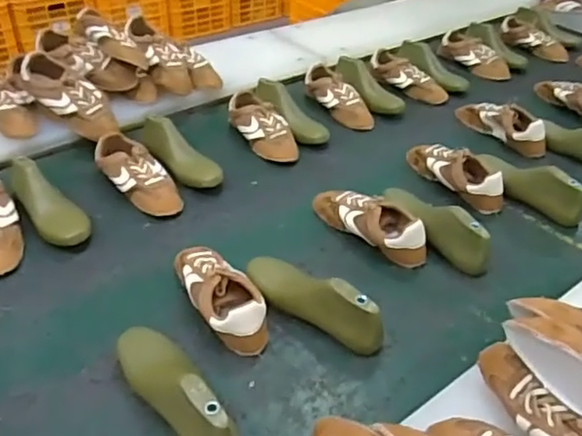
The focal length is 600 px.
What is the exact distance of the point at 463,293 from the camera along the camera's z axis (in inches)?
35.58

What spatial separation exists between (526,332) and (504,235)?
16.63 inches

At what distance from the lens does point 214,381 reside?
768 mm

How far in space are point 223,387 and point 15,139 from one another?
2.281 ft

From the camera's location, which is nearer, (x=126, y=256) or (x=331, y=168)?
(x=126, y=256)

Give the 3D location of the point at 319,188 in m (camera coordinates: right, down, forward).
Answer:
(0.053, -0.056, 1.123)

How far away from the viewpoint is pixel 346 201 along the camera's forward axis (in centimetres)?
100.7

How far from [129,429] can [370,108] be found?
0.902 m

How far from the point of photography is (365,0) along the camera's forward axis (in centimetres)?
204.0

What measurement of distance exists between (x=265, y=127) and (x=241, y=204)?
0.693ft

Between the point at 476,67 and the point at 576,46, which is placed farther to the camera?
the point at 576,46

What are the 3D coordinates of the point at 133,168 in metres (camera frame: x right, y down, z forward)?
(-0.279, -0.089, 1.067)

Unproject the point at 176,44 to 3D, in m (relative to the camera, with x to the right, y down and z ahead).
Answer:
(-0.254, -0.390, 1.342)

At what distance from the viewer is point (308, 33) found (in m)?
1.657

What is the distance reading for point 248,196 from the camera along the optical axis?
109.4 centimetres

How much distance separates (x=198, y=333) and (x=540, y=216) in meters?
0.649

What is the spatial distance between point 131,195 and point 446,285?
55.4cm

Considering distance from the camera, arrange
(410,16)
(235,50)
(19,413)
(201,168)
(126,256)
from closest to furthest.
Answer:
(19,413) → (126,256) → (201,168) → (235,50) → (410,16)

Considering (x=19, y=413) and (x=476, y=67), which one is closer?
(x=19, y=413)

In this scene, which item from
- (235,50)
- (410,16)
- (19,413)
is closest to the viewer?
(19,413)

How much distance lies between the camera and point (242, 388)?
760 mm

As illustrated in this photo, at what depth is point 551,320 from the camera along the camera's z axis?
60.6 centimetres

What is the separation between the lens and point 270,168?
1.183 meters
